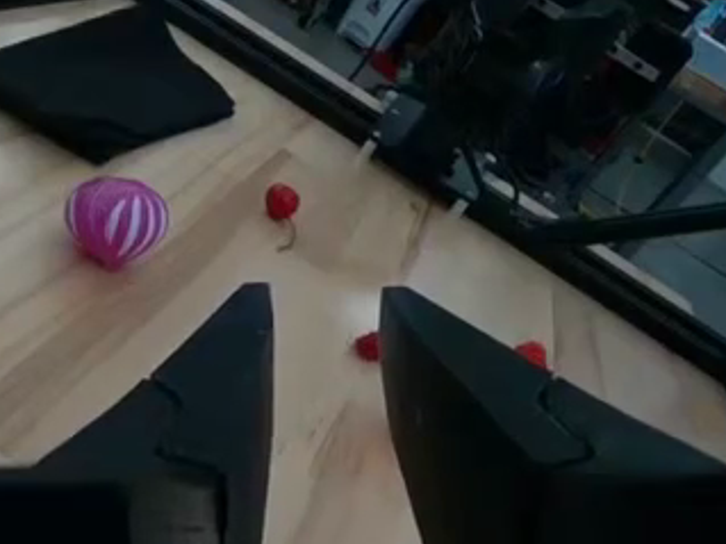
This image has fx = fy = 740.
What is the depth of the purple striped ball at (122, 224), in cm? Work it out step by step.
Actual span ≈ 4.9 cm
Opposite edges: (82, 184), (148, 250)
Span in pixels = √((148 - 82)² + (250 - 184)²) = 93 px
Depth = focal length × actual span / span in pixels = 740 × 4.9 / 93 = 39.0 cm
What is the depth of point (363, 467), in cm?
37.4
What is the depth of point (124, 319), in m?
0.377
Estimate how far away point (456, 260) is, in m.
0.641
